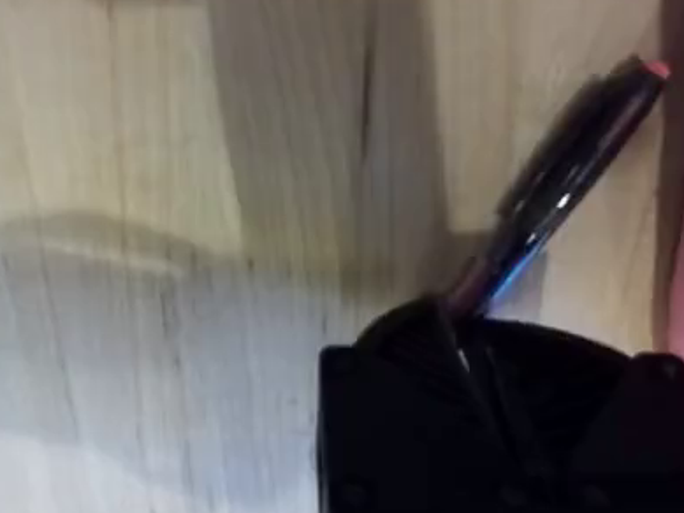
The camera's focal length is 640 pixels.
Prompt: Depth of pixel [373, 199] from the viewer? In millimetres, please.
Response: It's 190 mm away.

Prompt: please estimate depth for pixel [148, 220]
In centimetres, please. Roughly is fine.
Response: 18 cm, roughly.

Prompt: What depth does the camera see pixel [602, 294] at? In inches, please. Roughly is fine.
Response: The depth is 9 in.

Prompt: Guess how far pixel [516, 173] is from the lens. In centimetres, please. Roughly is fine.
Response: It's roughly 20 cm from the lens.

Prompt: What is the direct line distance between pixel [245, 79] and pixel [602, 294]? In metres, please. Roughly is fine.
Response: Approximately 0.14 m.

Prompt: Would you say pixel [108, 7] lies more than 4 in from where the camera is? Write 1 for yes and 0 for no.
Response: 1

